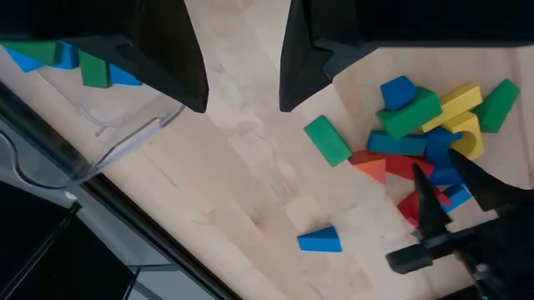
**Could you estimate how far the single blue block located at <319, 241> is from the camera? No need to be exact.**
Roughly 40cm

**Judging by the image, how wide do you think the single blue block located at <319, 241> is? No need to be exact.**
Roughly 3cm

